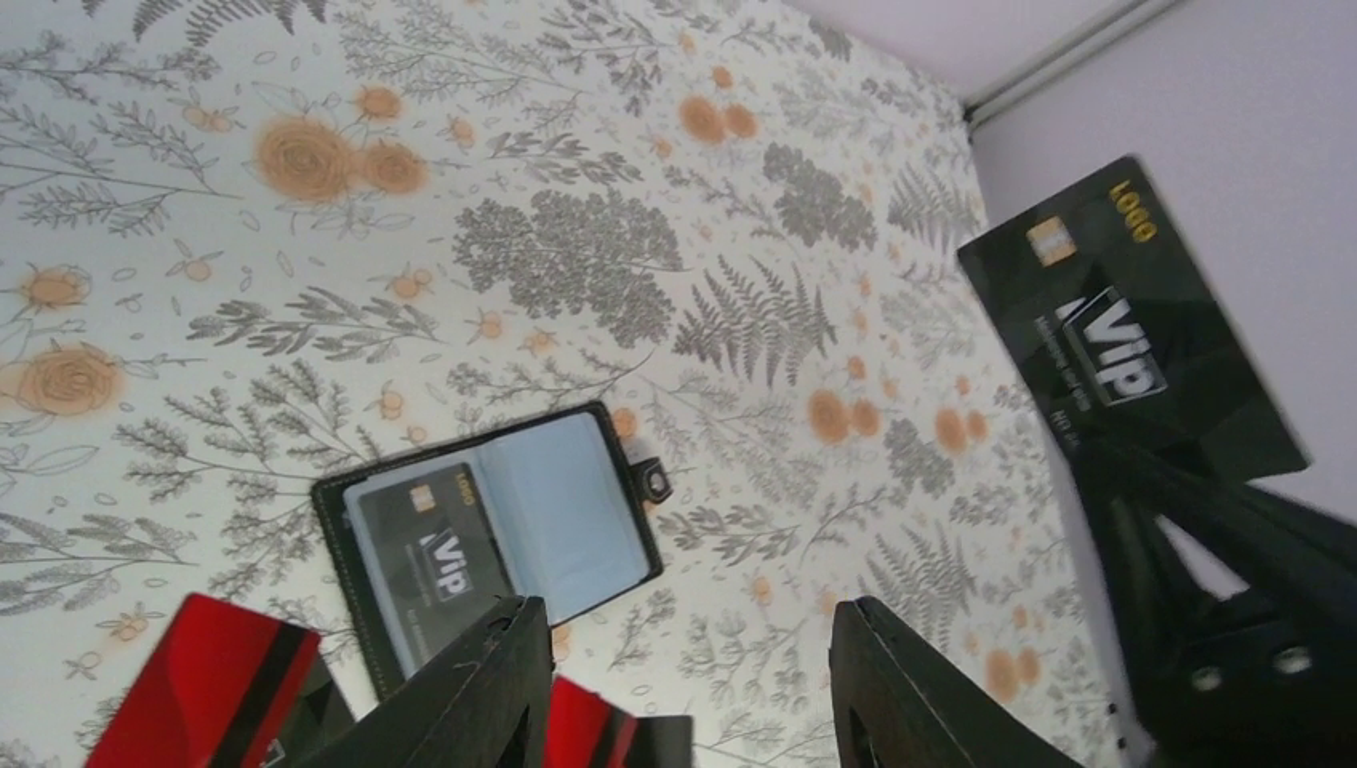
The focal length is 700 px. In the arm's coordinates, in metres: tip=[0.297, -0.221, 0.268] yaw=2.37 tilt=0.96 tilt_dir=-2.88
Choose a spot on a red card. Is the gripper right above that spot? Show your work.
Red card: pixel (205, 708)
Spot straight below the gripper: (339, 634)
Offset right in the picture ≈ -0.044 m
Offset up in the picture ≈ -0.027 m
Picture right, in the arm's axes = (cos(yaw), sin(yaw)) = (cos(2.37), sin(2.37)) = (-0.717, 0.697)
Picture up, in the arm's axes = (-sin(yaw), cos(yaw)) = (-0.697, -0.717)
Move = offset right * picture right + offset up * picture up = -0.044 * (-0.717, 0.697) + (-0.027) * (-0.697, -0.717) = (0.050, -0.011) m
Target = tip + move = (0.297, -0.221) + (0.050, -0.011) = (0.347, -0.232) m
Distance to move = sqrt(0.050^2 + (-0.011)^2) = 0.051 m
Lined up (within 0.02 m)? 0.051 >= 0.02, so no
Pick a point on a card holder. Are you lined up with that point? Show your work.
Card holder: pixel (642, 484)
Spot straight below the gripper: (339, 634)
Offset right in the picture ≈ 0.131 m
Offset up in the picture ≈ 0.075 m
Picture right, in the arm's axes = (cos(yaw), sin(yaw)) = (cos(2.37), sin(2.37)) = (-0.717, 0.697)
Picture up, in the arm's axes = (-sin(yaw), cos(yaw)) = (-0.697, -0.717)
Move = offset right * picture right + offset up * picture up = 0.131 * (-0.717, 0.697) + 0.075 * (-0.697, -0.717) = (-0.146, 0.038) m
Target = tip + move = (0.297, -0.221) + (-0.146, 0.038) = (0.151, -0.183) m
Distance to move = sqrt((-0.146)^2 + 0.038^2) = 0.151 m
Lined up (within 0.02 m)? 0.151 >= 0.02, so no
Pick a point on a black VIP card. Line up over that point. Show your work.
Black VIP card: pixel (1138, 372)
Spot straight below the gripper: (339, 634)
Offset right in the picture ≈ 0.135 m
Offset up in the picture ≈ 0.062 m
Picture right, in the arm's axes = (cos(yaw), sin(yaw)) = (cos(2.37), sin(2.37)) = (-0.717, 0.697)
Picture up, in the arm's axes = (-sin(yaw), cos(yaw)) = (-0.697, -0.717)
Move = offset right * picture right + offset up * picture up = 0.135 * (-0.717, 0.697) + 0.062 * (-0.697, -0.717) = (-0.140, 0.050) m
Target = tip + move = (0.297, -0.221) + (-0.140, 0.050) = (0.157, -0.171) m
Distance to move = sqrt((-0.140)^2 + 0.050^2) = 0.149 m
Lined up to begin with (within 0.02 m)? 0.149 >= 0.02, so no
